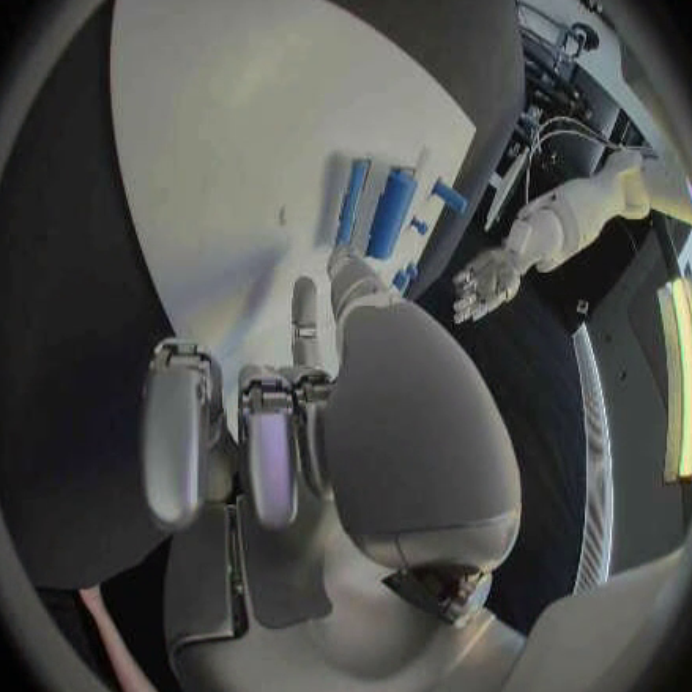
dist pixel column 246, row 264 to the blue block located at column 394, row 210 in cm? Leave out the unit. 11.2
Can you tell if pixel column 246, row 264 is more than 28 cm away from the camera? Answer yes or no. no
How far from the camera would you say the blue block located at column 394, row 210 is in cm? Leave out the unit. 14.9
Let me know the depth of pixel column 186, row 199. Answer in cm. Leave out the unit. 6.6
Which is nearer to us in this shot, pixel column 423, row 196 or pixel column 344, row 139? pixel column 344, row 139
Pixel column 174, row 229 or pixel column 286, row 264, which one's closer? pixel column 174, row 229
